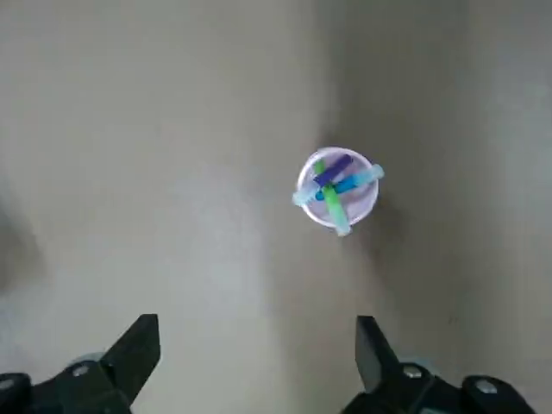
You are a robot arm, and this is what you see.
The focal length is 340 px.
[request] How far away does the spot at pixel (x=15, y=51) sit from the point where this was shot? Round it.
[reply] 46 centimetres
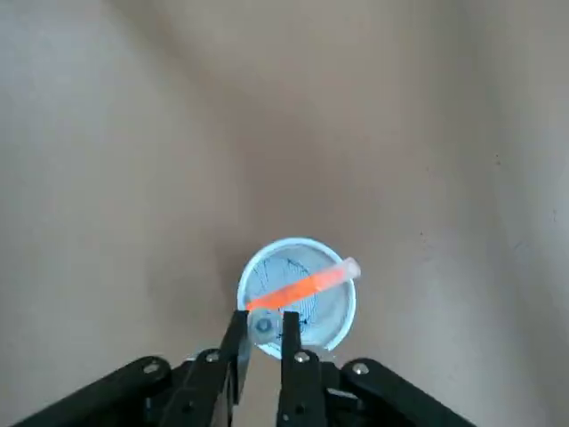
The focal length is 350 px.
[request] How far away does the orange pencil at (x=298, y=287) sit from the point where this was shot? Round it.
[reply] 27 centimetres
